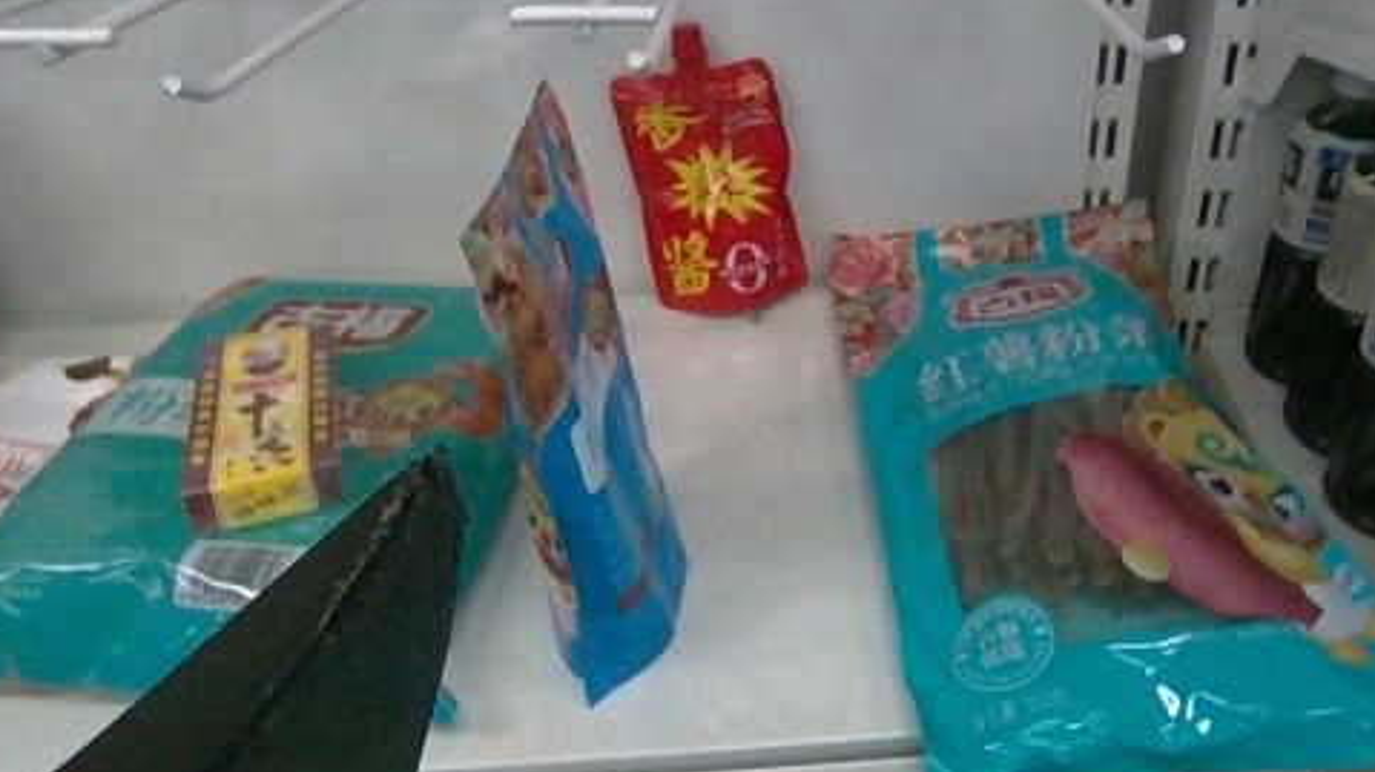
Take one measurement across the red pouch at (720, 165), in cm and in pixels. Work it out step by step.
Actual size ≈ 9.4 cm
Edge pixels: (635, 186), (788, 150)
Apparent size = √((788 − 635)² + (186 − 150)²) = 157 px
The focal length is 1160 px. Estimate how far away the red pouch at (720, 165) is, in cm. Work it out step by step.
Distance from the camera = focal length × actual size / apparent size = 1160 × 9.4 / 157 = 69.5 cm
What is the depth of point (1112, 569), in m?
0.470
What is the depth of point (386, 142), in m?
0.685
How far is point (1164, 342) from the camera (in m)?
0.616
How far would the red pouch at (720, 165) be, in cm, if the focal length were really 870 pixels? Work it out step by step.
Distance from the camera = focal length × actual size / apparent size = 870 × 9.4 / 157 = 52.1 cm
